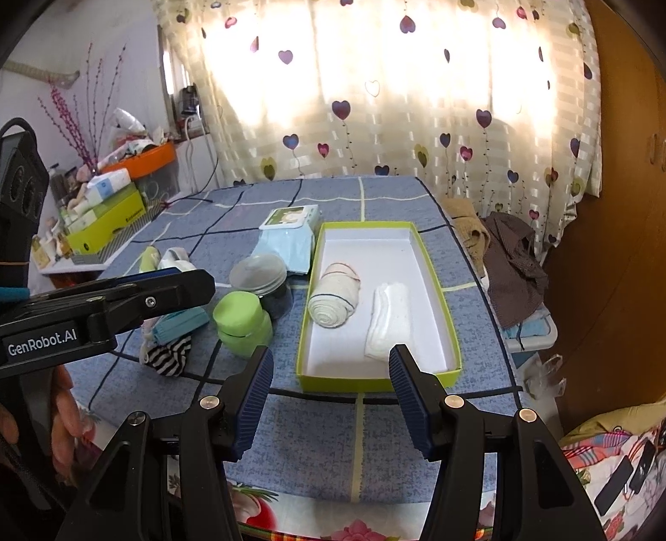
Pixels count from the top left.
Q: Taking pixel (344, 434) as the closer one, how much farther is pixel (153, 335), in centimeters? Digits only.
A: 4.7
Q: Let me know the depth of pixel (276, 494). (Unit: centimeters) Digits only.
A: 15.1
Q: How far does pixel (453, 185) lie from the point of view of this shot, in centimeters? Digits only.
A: 78.0
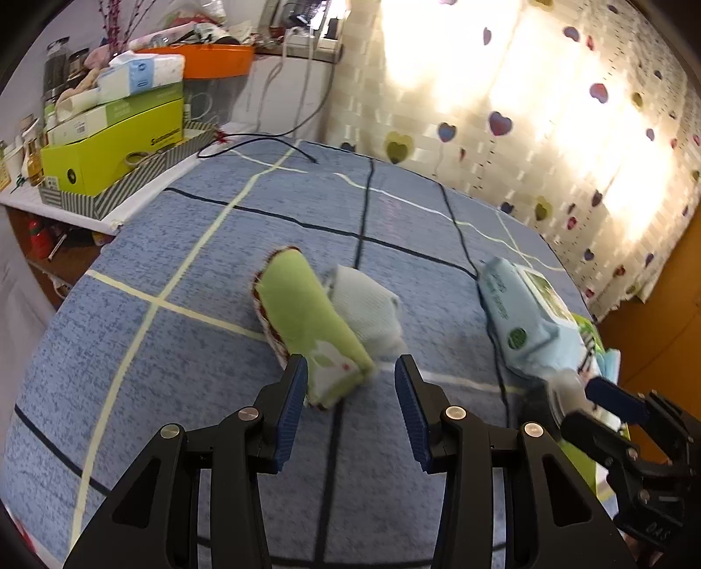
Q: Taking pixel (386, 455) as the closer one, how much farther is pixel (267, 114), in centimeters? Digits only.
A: 39.6
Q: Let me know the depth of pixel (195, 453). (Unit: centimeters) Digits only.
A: 6.0
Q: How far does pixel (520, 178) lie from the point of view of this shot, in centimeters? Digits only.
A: 55.4
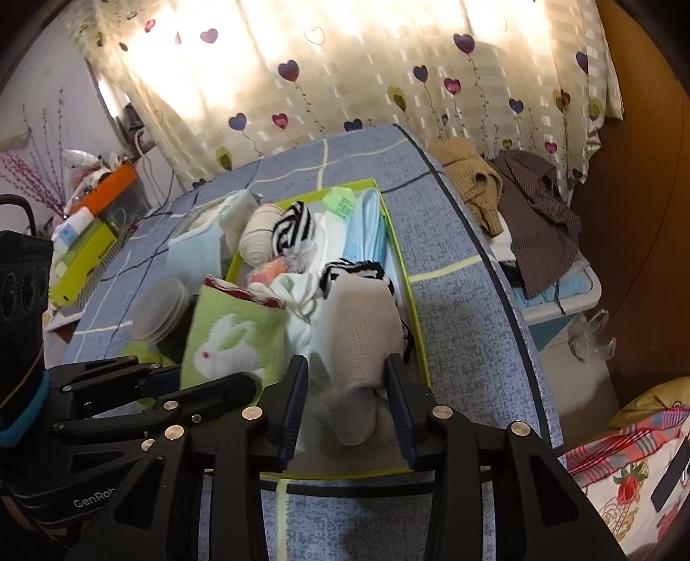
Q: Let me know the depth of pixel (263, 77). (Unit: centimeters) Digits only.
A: 48.3
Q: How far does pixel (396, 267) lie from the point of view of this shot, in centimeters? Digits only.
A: 19.6
